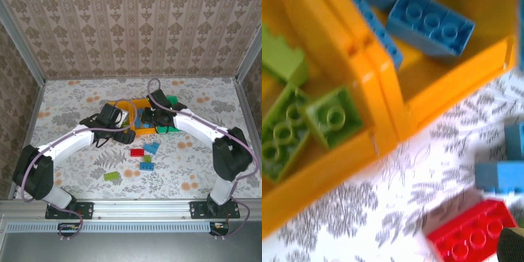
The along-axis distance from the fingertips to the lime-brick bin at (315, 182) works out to 6.1 centimeters.
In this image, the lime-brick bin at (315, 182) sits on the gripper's left.
